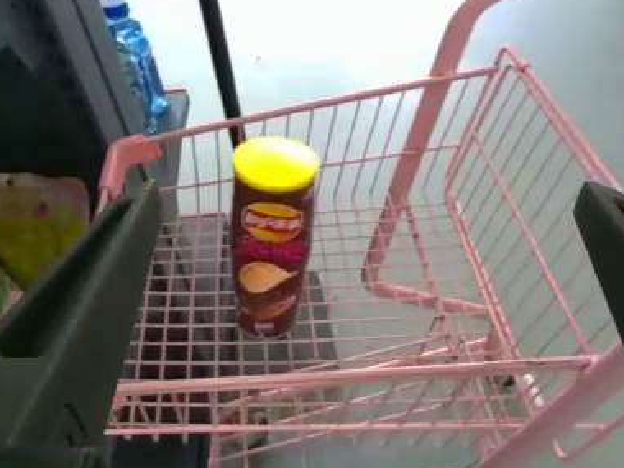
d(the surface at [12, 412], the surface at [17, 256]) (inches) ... 22.9
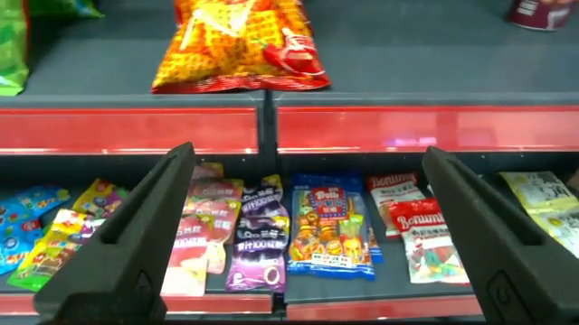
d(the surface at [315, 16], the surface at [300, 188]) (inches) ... 13.4
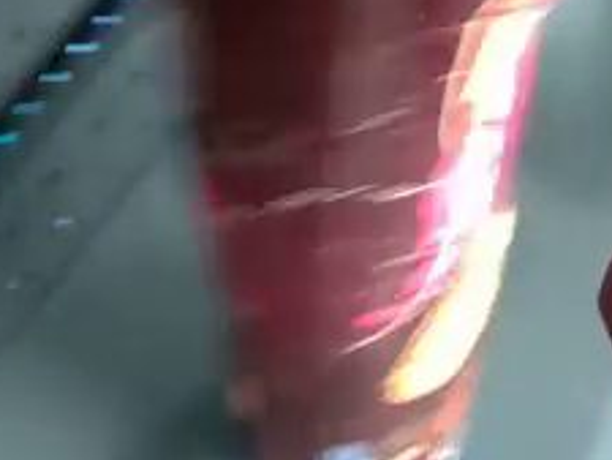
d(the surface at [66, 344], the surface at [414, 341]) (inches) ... 6.3
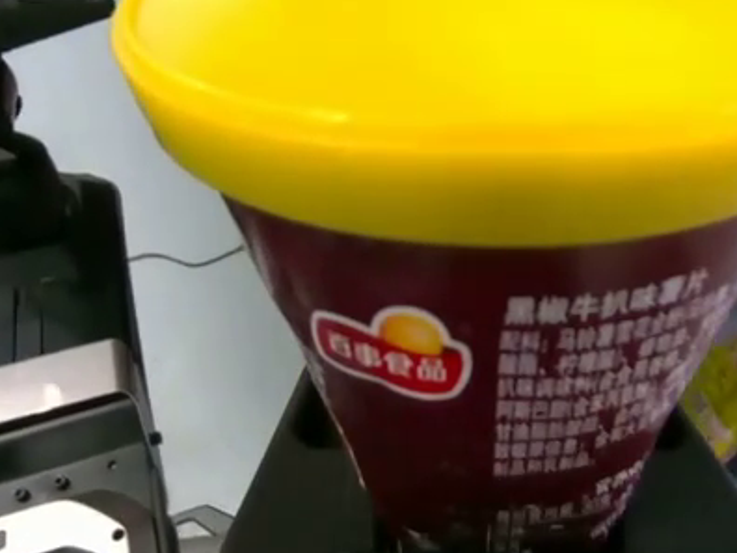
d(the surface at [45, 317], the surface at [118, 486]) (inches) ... 5.8
